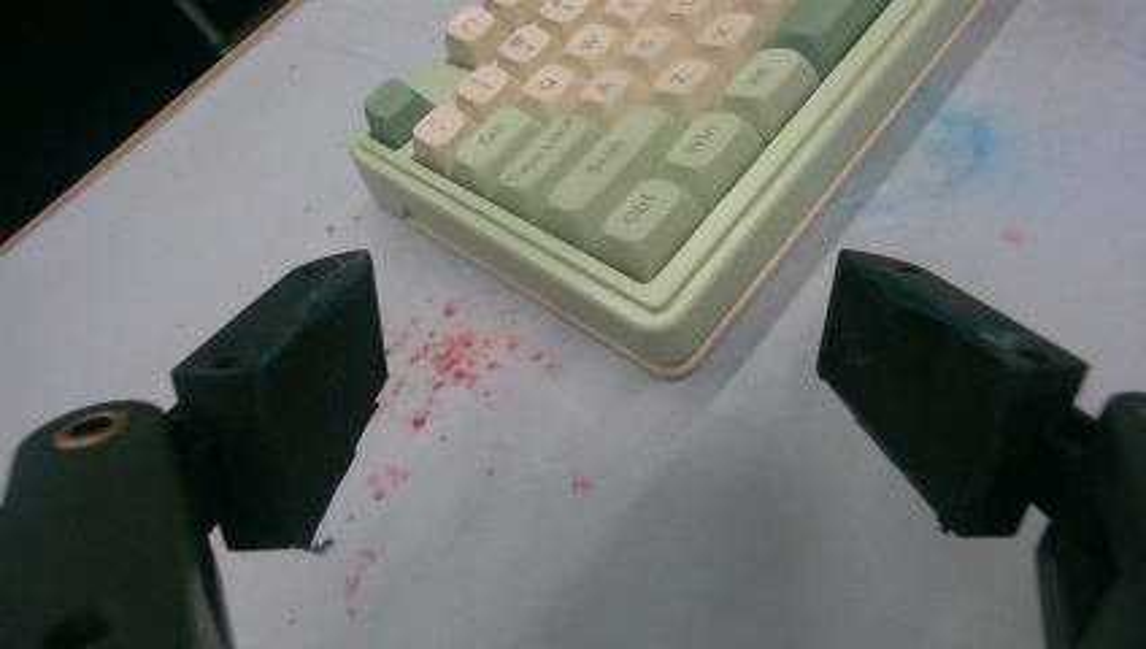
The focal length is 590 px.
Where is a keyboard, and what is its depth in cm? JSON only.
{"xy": [617, 147], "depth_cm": 14.4}
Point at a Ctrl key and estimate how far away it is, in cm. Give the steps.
Location: (395, 106)
Edge pixels: (376, 136), (410, 87)
Span in the image = √((410 − 376)² + (136 − 87)²) = 60 px
Real span ≈ 1.9 cm
Depth = focal length × real span ÷ span in the image = 590 × 1.9 ÷ 60 = 18.7 cm
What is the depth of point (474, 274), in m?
0.183
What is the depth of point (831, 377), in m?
0.101
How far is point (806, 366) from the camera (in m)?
0.128
